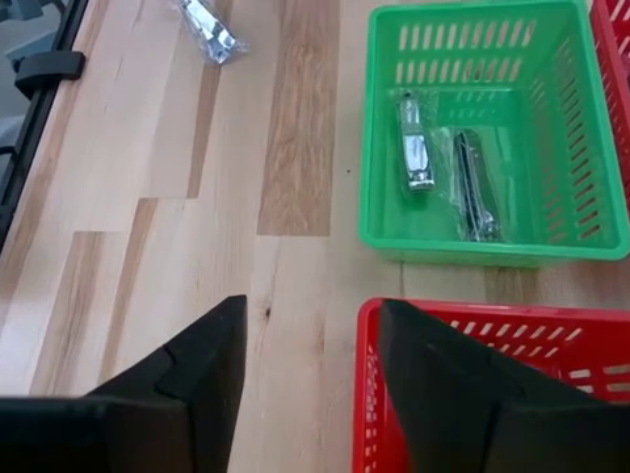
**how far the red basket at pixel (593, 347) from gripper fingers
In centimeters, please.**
The fingertips are 15.2 centimeters from the red basket at pixel (593, 347).

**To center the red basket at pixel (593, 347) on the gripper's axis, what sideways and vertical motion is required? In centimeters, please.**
Aligning the claw with the red basket at pixel (593, 347) in the end effector's frame takes 13.0 centimeters to the right and 5.3 centimeters down.

